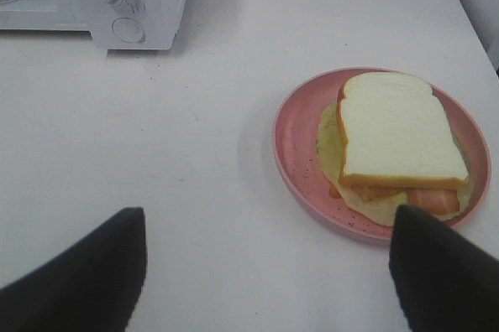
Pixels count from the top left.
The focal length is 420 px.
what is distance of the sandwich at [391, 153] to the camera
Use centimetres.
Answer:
37.5
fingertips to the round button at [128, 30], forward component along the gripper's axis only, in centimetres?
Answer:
40.7
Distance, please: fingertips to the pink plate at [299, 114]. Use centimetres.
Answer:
33.9
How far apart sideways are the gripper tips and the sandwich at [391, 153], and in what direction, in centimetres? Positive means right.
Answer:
+11.4
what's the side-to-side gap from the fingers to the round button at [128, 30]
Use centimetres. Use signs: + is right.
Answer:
-15.7
